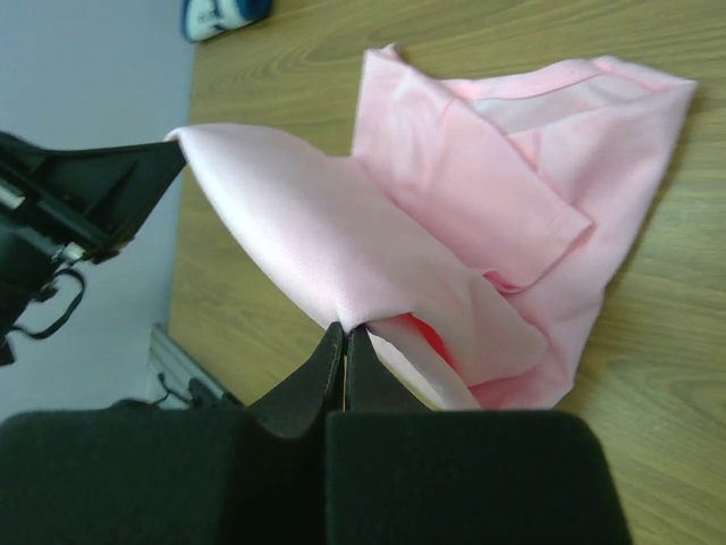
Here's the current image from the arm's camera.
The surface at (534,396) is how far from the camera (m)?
I'd estimate 0.252 m.

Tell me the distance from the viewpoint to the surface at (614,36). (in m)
0.236 m or so.

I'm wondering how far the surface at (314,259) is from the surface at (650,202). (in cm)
Close to 17.7 cm.

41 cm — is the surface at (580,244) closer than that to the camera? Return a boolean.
true

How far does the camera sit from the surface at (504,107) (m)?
The camera is 0.277 m from the surface at (504,107).

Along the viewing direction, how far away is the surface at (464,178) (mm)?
Approximately 294 mm.

